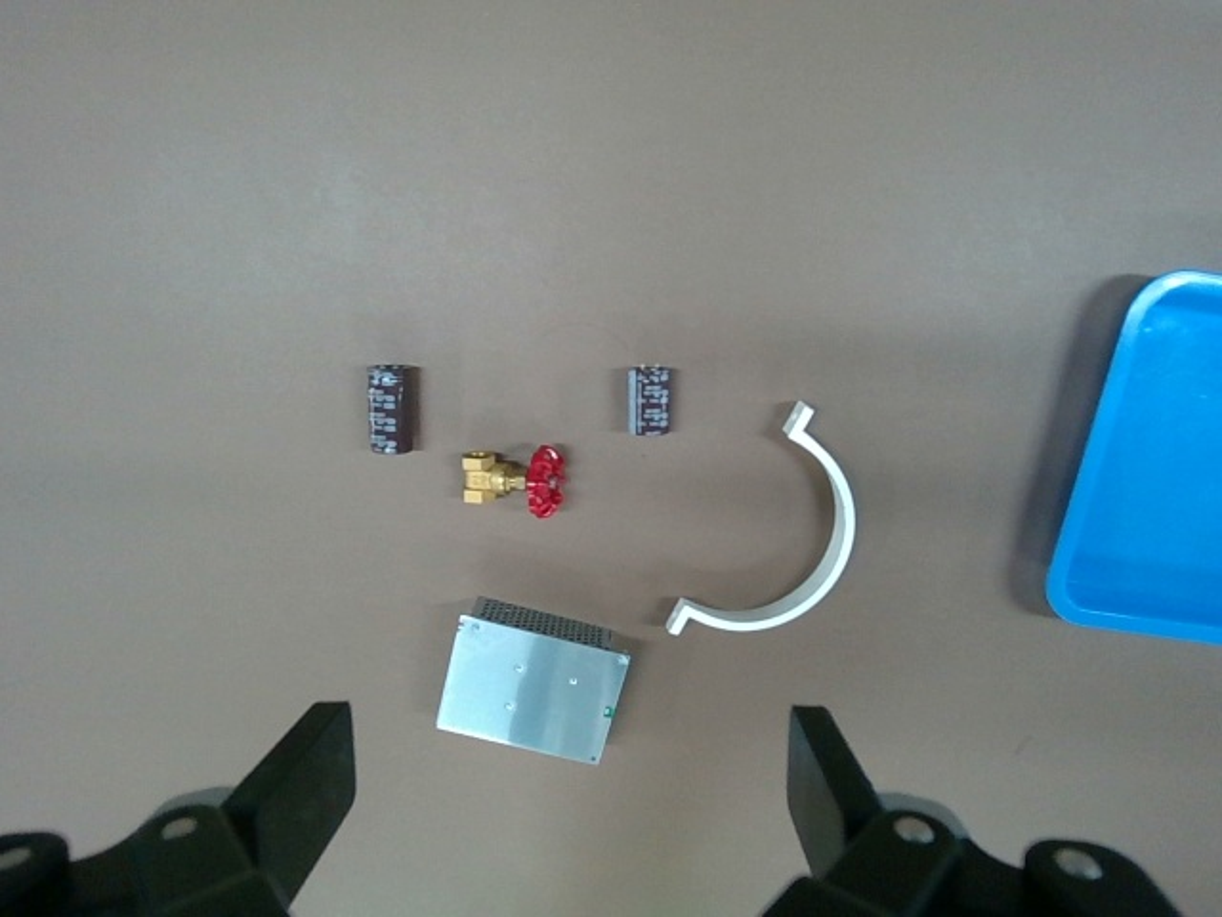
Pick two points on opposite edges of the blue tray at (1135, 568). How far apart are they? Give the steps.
Physical size ≈ 24.8 cm
Edge pixels: (1134, 300), (1134, 631)
Size in the image = 631 − 300 = 331 px
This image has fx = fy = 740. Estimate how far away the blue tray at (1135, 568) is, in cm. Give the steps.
Depth = focal length × physical size / size in the image = 740 × 24.8 / 331 = 55.4 cm
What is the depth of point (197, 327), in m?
0.533
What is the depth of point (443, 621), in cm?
58.6
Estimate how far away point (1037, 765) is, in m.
0.618
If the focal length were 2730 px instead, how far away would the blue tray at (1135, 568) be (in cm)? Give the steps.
Depth = focal length × physical size / size in the image = 2730 × 24.8 / 331 = 204.5 cm
